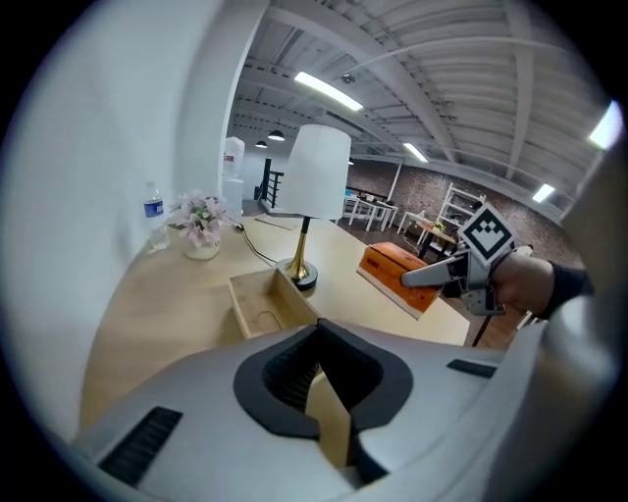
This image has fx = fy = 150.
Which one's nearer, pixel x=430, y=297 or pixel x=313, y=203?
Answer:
pixel x=430, y=297
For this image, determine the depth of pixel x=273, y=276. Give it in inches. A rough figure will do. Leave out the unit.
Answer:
13
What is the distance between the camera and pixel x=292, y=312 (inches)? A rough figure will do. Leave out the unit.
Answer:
12
